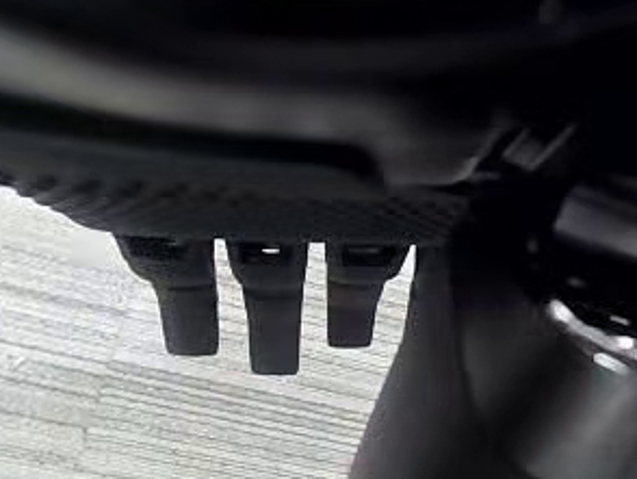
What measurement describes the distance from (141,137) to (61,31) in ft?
0.04

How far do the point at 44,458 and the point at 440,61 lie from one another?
54.1 cm

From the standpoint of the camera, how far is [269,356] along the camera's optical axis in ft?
0.63

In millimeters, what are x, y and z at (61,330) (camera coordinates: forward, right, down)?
(560, -218, 79)

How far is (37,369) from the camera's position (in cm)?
54.1

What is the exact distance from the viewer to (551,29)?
0.05 meters

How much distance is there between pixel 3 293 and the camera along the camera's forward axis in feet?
1.86

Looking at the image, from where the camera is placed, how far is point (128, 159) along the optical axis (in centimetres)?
6.4

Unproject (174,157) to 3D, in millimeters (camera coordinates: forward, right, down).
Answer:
(63, -13, -7)

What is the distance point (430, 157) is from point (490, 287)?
1.3cm

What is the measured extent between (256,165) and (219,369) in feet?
1.72

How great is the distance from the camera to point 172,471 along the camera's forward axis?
51.8 centimetres

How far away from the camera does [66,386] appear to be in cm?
53.8

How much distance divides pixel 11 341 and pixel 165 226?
0.53 m

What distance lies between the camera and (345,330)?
0.16 meters

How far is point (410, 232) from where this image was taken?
0.08 metres

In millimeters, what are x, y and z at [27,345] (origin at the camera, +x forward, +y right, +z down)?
(549, -242, 90)
